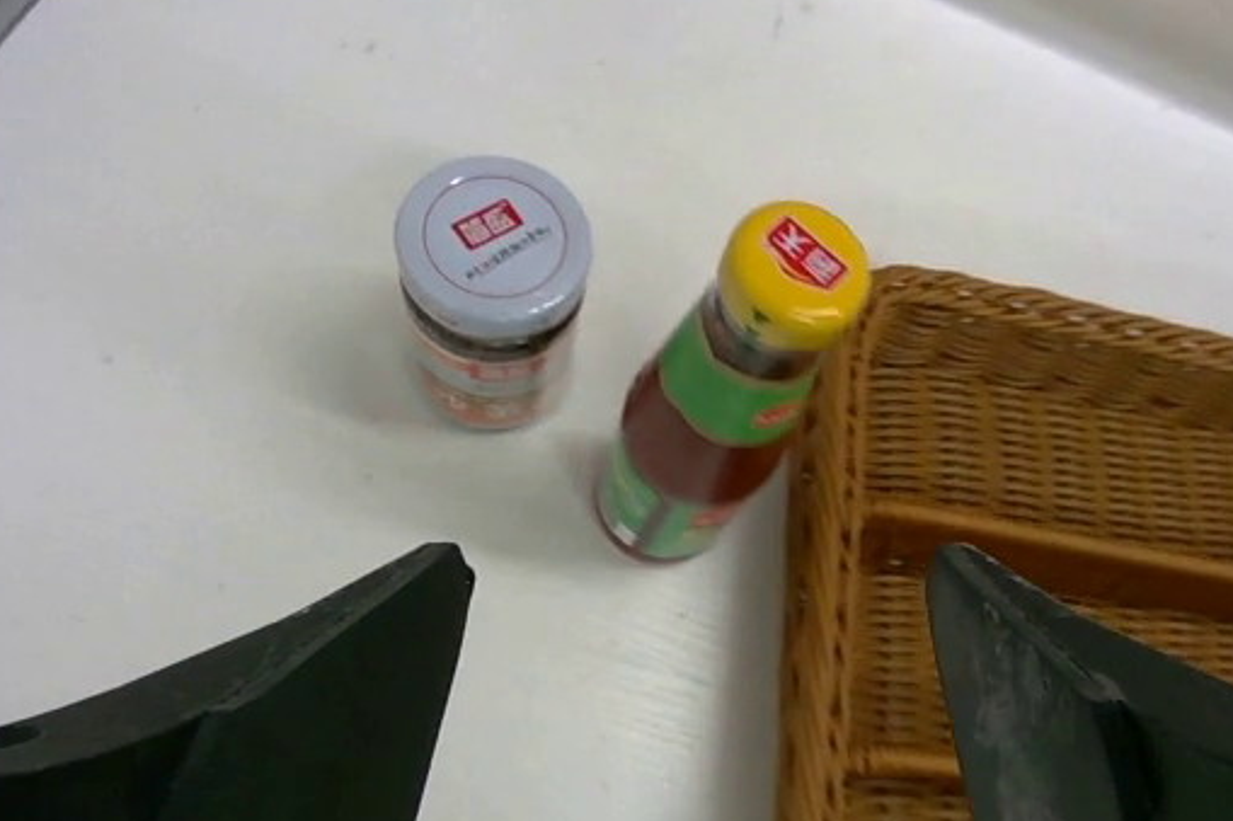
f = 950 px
width of the jar seen at (x=490, y=228) in scene (cm) = 5.5
sensor-to-jar seen at (x=490, y=228) distance (cm) = 29.9
